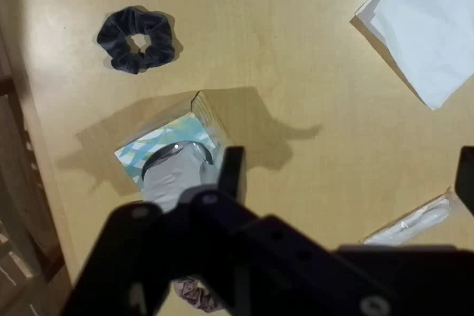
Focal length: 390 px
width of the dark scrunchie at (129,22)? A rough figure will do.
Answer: About 0.10 m
